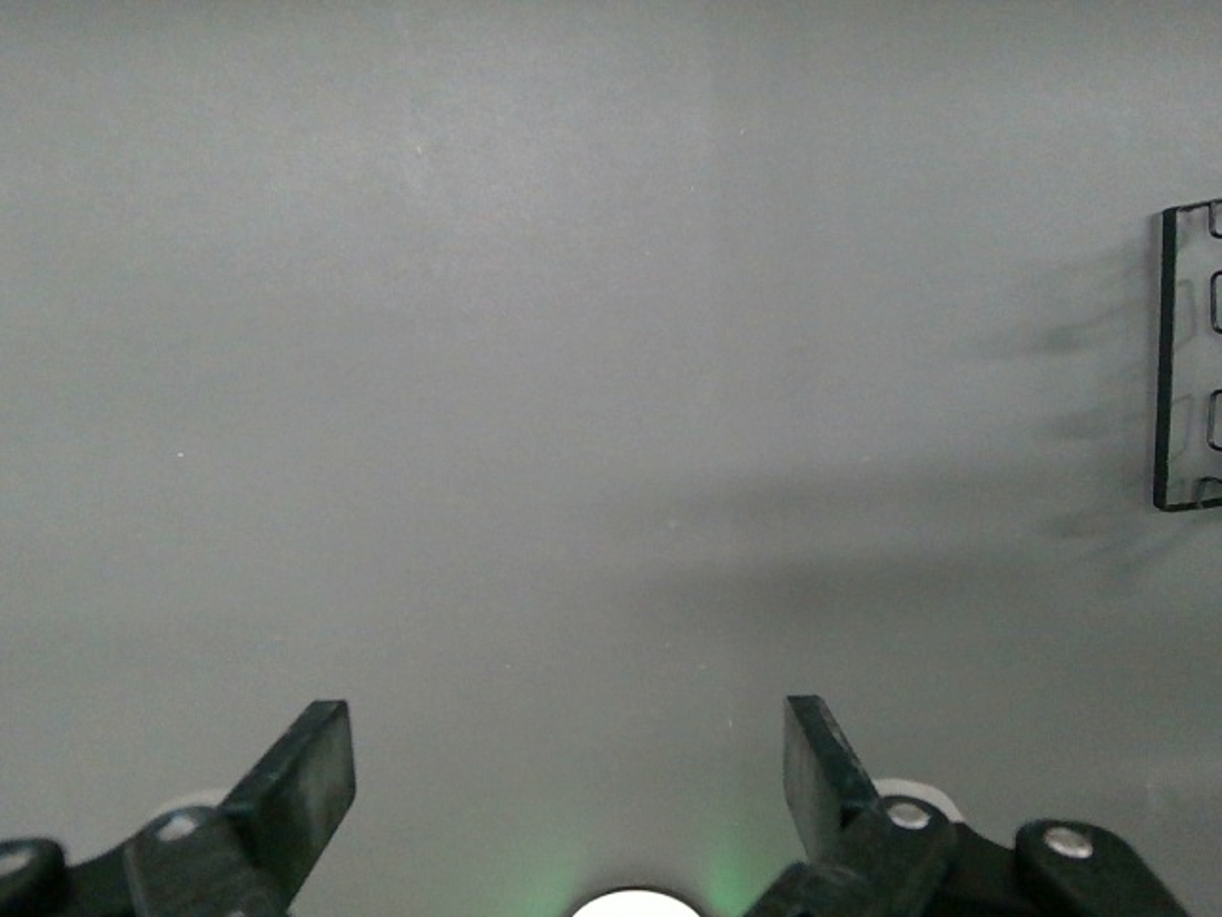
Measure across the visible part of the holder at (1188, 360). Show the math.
Actual size ≈ 22.5 cm
Edges: (1186, 205), (1186, 509)
Size in pixels = 509 − 205 = 304 px
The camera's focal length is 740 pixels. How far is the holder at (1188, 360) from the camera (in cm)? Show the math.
Depth = focal length × actual size ÷ size in pixels = 740 × 22.5 ÷ 304 = 54.8 cm
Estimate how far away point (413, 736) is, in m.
0.63
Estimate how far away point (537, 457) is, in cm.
57.1
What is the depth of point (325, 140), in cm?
52.3
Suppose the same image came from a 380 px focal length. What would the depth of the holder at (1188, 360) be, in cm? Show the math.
Depth = focal length × actual size ÷ size in pixels = 380 × 22.5 ÷ 304 = 28.1 cm
